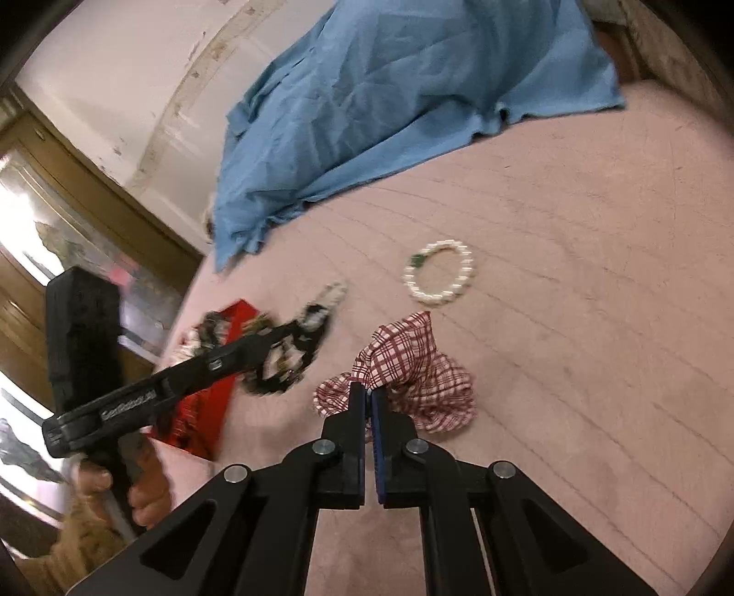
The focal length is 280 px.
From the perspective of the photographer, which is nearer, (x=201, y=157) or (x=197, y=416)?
(x=197, y=416)

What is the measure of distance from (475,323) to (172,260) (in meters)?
1.36

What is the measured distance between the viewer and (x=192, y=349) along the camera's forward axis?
44.4 centimetres

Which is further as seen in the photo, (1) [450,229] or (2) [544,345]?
(1) [450,229]

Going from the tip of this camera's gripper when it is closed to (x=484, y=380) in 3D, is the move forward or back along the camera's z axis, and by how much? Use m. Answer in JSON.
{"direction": "forward", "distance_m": 0.038}

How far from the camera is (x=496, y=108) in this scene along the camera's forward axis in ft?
1.00

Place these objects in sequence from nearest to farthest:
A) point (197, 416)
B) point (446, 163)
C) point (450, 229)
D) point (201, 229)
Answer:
point (450, 229), point (197, 416), point (446, 163), point (201, 229)

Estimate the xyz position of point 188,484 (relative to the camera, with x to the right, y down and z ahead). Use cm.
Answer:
(-24.1, 23.2, 28.6)

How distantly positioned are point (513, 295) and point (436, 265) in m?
0.08

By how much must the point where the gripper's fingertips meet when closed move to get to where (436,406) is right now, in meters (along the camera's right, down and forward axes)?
(0.038, 0.010, 0.010)

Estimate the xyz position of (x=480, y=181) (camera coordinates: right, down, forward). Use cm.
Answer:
(13.4, -15.5, 27.3)

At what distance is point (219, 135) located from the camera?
29.98 inches

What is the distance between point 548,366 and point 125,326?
1.33 meters

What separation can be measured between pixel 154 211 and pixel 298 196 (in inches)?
39.00

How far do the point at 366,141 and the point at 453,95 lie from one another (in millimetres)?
176

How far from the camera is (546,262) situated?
0.18 meters

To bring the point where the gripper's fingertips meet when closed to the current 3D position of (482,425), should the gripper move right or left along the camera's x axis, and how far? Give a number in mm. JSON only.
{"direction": "right", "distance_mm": 73}

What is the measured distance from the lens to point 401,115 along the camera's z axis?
0.37 meters

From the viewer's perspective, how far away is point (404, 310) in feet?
0.80

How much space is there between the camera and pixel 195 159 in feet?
2.81

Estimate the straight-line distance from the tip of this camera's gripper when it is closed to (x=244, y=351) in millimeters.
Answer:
82

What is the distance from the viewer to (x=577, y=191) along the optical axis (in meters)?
0.18

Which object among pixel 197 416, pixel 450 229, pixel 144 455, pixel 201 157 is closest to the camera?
pixel 144 455

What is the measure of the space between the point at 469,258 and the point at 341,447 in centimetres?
19.8

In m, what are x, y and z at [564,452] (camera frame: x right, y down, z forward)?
(0.111, 0.074, 0.111)

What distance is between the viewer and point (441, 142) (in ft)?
1.21

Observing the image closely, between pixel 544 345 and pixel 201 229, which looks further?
pixel 201 229
